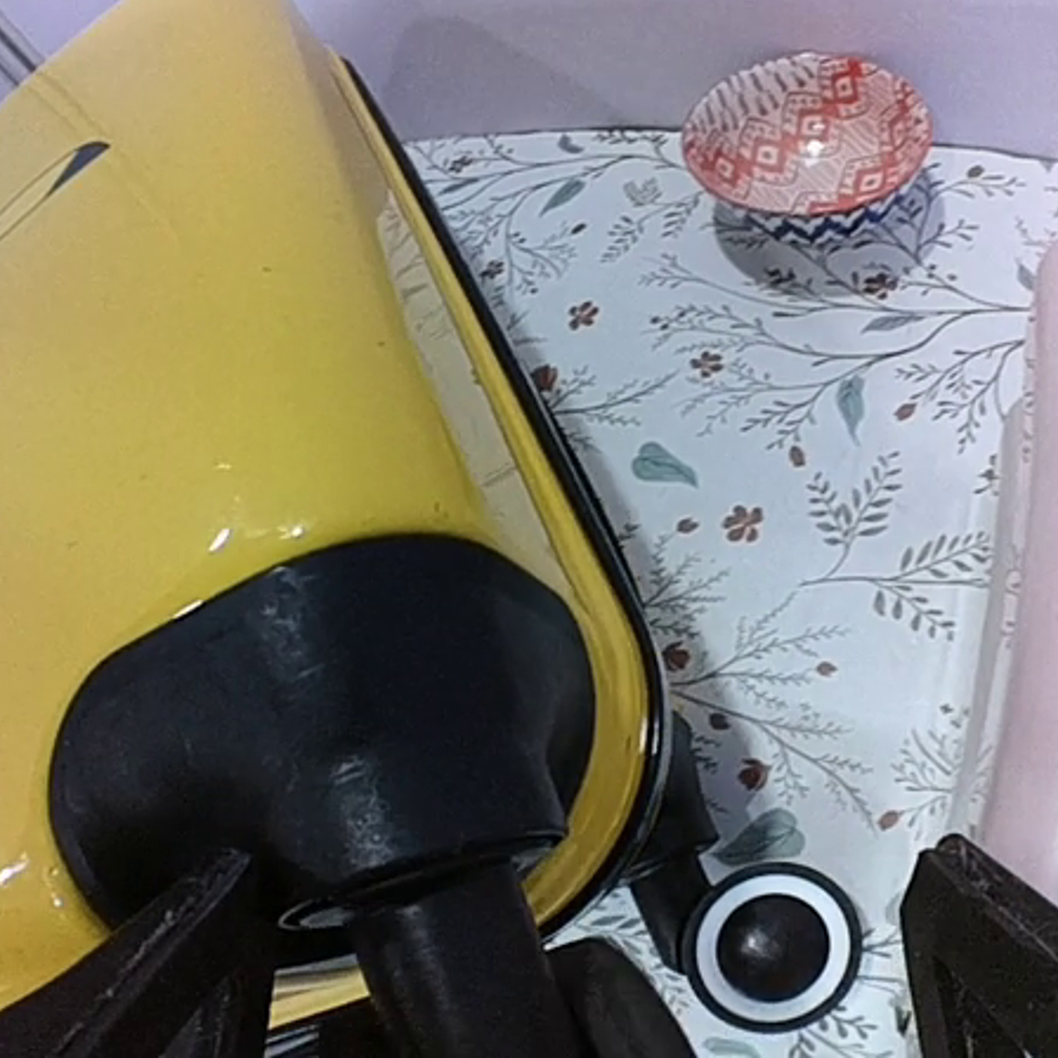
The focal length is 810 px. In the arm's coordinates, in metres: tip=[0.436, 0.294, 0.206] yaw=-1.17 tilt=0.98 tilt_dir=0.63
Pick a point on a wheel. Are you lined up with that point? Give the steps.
Wheel: at (775, 934)
Where the gripper would land if lowered straight down: (746, 887)
Gap right in the image: about 0.008 m
Gap up in the image: about -0.014 m
Image right, in the arm's axes = (cos(yaw), sin(yaw)) = (cos(-1.17), sin(-1.17)) = (0.390, -0.921)
Image up, in the arm's axes = (-sin(yaw), cos(yaw)) = (0.921, 0.390)
Move = gap right * image right + gap up * image up = 0.008 * (0.390, -0.921) + (-0.014) * (0.921, 0.390) = (-0.010, -0.013) m
New position = tip + move = (0.436, 0.294) + (-0.010, -0.013) = (0.426, 0.281) m
Length of the move = sqrt((-0.010)^2 + (-0.013)^2) = 0.016 m
Lined up (within 0.02 m)? 0.016 < 0.02, so yes
